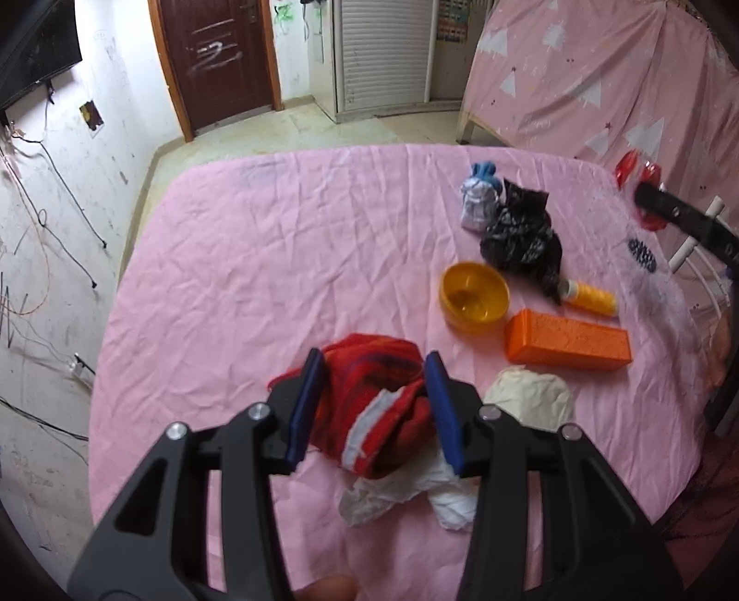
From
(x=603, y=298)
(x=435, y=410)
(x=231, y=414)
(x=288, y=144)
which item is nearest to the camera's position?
(x=435, y=410)

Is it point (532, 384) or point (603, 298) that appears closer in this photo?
point (532, 384)

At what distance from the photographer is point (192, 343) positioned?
0.15 metres

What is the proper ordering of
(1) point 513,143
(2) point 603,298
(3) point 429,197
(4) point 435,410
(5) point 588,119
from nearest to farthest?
1. (4) point 435,410
2. (2) point 603,298
3. (3) point 429,197
4. (5) point 588,119
5. (1) point 513,143

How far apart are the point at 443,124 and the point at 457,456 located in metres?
2.27

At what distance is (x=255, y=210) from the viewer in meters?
0.21

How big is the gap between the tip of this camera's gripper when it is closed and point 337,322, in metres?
0.04

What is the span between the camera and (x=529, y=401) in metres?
0.10

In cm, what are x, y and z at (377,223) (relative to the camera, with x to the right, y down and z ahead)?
(0.3, -5.0, 20.3)

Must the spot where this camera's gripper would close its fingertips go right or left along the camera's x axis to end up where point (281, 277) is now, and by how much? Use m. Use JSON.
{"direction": "left", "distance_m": 0.059}

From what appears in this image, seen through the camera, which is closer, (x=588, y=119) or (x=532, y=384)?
(x=532, y=384)

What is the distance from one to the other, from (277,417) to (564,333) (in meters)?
0.15

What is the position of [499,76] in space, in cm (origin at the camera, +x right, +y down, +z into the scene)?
(69.7, -119.7, 112.4)

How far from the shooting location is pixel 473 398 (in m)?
0.08

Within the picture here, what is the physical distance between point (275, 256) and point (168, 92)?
246.5 cm

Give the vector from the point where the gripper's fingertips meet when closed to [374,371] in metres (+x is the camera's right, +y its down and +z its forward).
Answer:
(0.001, -0.005, -0.025)

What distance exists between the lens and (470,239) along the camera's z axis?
0.652ft

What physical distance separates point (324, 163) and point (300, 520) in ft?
0.88

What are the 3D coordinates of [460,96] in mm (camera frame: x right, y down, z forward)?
(761, -1714, 1983)

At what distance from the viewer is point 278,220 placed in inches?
7.99

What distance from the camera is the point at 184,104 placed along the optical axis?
1534mm

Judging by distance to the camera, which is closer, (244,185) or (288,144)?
(244,185)

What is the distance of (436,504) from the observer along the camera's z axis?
0.10 m

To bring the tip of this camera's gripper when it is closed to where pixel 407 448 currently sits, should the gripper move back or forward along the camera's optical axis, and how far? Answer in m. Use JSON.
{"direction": "back", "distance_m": 0.040}

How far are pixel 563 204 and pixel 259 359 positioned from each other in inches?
11.83

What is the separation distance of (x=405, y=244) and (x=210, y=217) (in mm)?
162

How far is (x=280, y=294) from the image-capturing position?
0.17m
